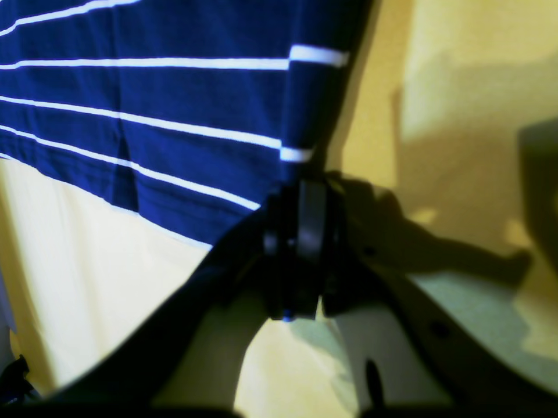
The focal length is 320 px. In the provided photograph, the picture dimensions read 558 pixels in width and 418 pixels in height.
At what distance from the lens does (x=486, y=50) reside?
0.08m

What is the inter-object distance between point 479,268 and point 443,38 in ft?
0.22

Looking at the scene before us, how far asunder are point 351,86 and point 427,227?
5.1 cm

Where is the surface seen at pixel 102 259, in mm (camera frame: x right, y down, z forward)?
(-132, 38, 245)

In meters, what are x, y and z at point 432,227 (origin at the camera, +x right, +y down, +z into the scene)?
(0.050, 0.006, 0.099)

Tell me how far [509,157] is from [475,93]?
0.02m

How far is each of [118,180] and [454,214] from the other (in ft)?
0.60

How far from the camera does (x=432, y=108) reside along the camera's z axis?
0.293ft

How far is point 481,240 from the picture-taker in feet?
0.30

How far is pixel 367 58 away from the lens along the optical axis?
9.5cm

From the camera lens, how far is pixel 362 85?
0.10 m

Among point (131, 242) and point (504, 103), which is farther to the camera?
point (131, 242)

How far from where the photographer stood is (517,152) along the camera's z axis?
0.260ft

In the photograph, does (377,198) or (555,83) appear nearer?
(555,83)

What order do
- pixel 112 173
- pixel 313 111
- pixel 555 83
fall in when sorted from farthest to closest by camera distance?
pixel 112 173
pixel 313 111
pixel 555 83

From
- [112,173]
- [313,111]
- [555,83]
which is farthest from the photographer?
[112,173]

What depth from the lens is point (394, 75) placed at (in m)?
0.09

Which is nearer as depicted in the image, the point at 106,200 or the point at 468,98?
the point at 468,98

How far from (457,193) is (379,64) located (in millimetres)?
46

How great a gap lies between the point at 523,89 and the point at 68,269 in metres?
0.34

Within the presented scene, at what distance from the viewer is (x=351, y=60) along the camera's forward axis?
0.10 meters

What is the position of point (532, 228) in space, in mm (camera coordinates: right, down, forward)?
(70, 5, 82)

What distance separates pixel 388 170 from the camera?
0.336ft
